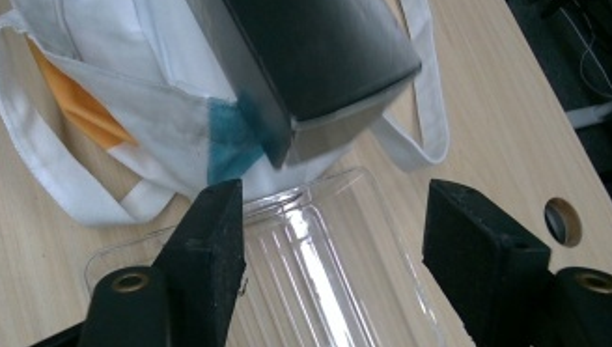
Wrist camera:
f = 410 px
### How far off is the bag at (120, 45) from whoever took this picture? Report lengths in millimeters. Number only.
261

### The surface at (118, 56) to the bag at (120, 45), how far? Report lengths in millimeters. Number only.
11

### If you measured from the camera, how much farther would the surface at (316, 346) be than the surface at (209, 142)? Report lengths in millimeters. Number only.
72

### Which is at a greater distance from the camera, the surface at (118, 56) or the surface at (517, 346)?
surface at (118, 56)

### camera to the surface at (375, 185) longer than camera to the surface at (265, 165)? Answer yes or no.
Yes

